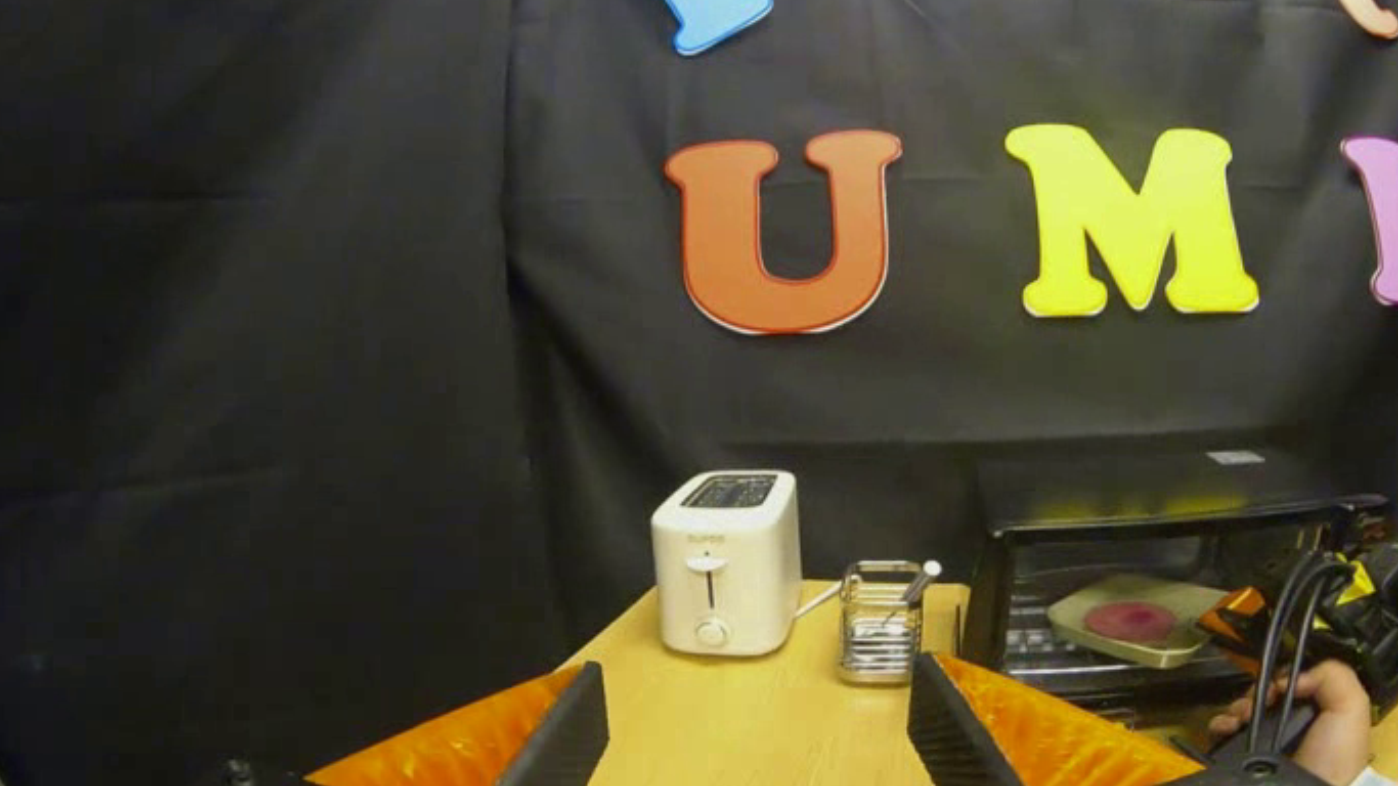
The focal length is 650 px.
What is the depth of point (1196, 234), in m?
0.688
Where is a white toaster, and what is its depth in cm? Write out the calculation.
Location: (733, 512)
Edge pixels: (656, 563), (799, 563)
Span in the image = 799 − 656 = 143 px
True span ≈ 12.4 cm
Depth = focal length × true span ÷ span in the image = 650 × 12.4 ÷ 143 = 56.4 cm
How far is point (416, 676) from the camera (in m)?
0.633
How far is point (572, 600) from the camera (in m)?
0.851
